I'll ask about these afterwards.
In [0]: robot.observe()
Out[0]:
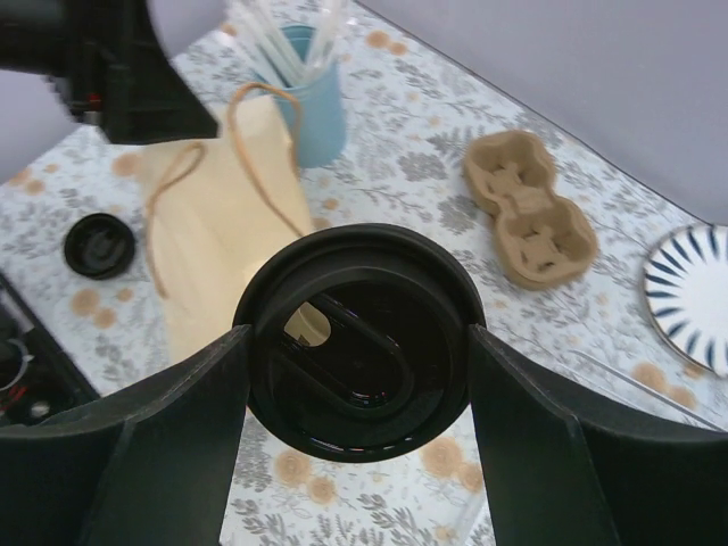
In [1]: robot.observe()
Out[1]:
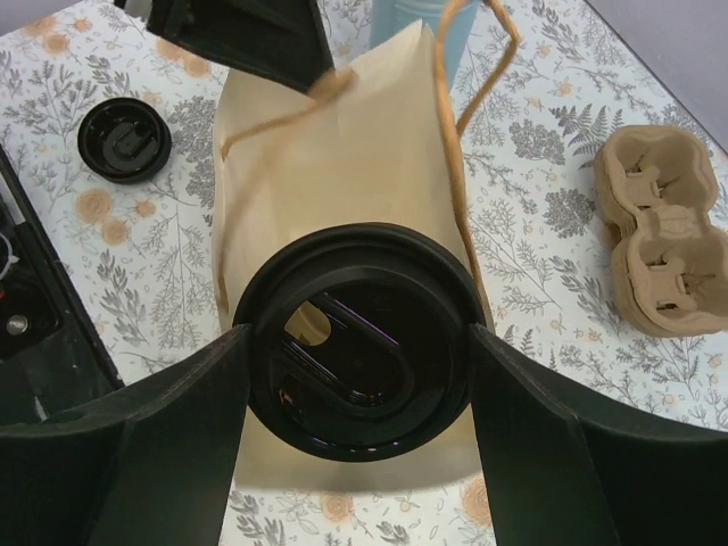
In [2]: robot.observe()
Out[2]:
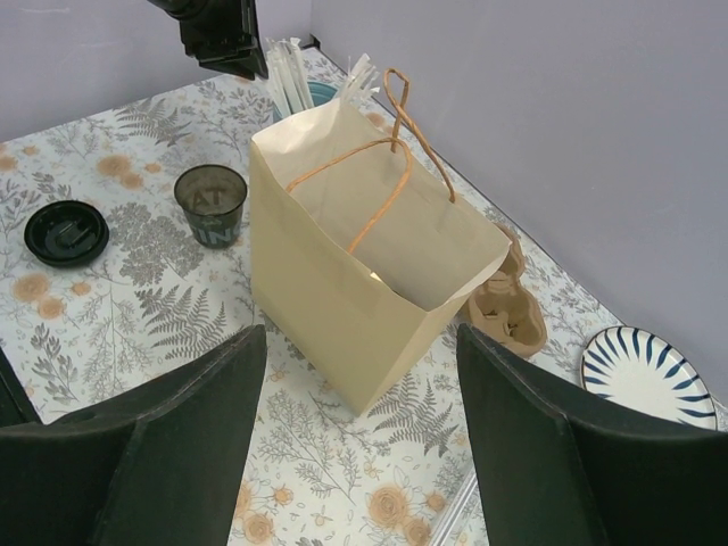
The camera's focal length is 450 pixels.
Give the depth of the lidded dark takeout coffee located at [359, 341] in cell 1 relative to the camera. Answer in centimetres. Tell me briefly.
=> Roughly 14.3cm from the viewpoint.
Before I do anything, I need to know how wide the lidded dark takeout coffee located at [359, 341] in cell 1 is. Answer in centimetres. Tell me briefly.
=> roughly 7.3cm
